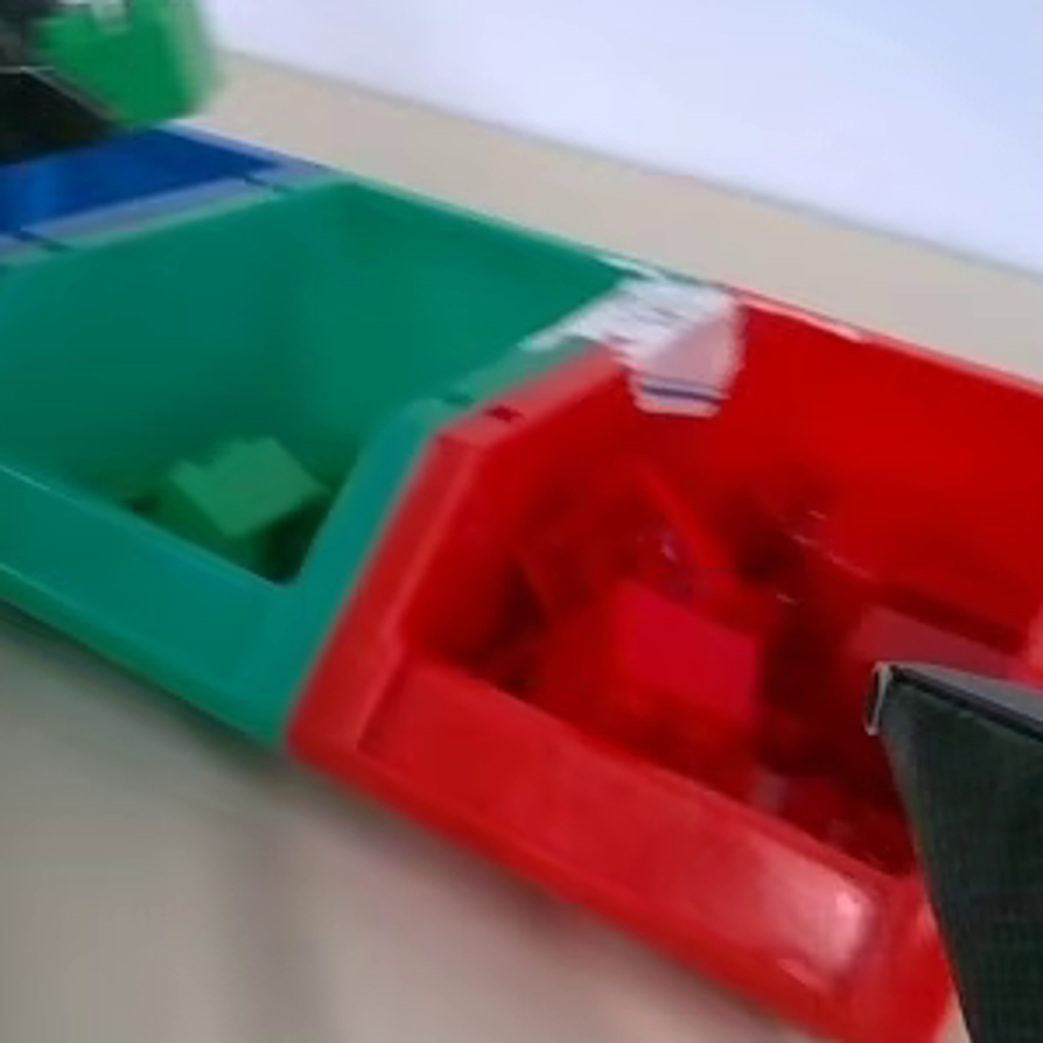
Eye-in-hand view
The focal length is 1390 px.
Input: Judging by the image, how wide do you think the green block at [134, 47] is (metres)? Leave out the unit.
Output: 0.030
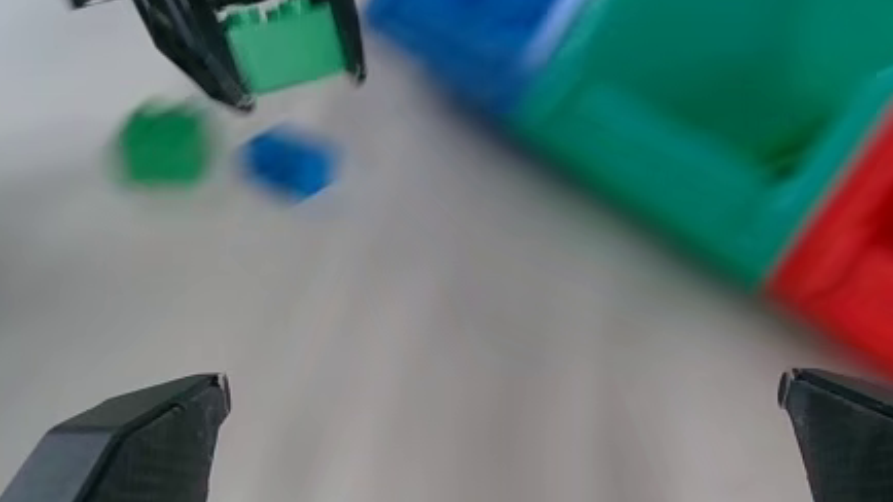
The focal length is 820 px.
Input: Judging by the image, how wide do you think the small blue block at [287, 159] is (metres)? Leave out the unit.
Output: 0.035
